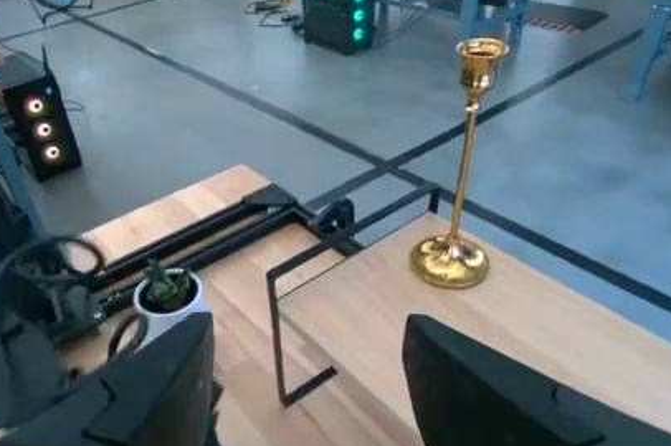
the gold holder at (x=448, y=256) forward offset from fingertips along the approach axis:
33 cm
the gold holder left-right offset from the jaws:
Right by 15 cm
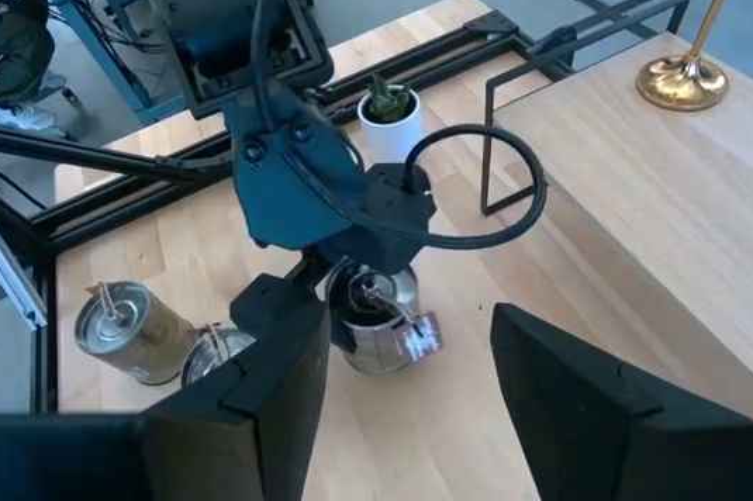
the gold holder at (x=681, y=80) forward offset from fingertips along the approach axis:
30 cm
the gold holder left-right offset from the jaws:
Right by 24 cm
